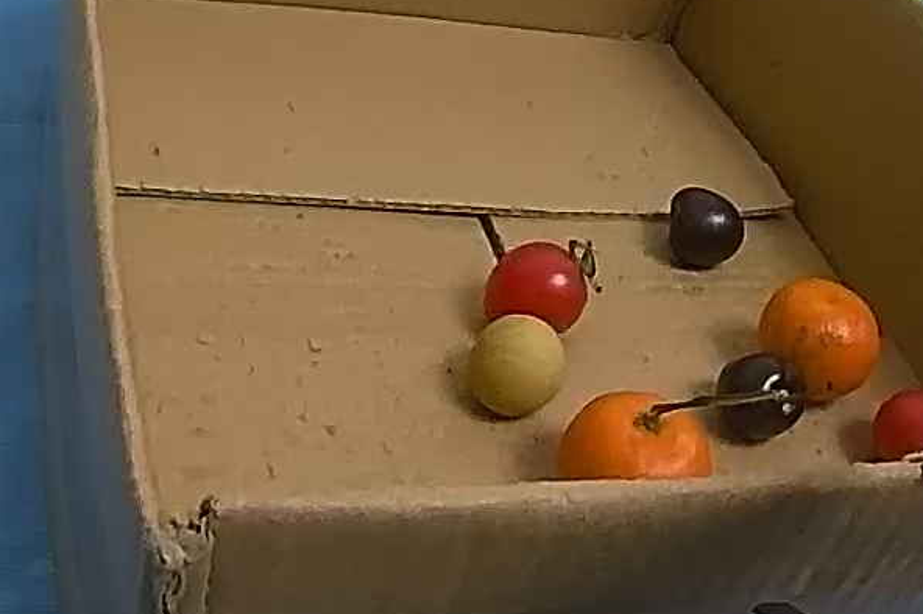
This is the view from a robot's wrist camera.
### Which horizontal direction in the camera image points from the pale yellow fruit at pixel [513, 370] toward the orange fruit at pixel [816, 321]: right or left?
right

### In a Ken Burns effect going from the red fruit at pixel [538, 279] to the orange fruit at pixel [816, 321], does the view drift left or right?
right

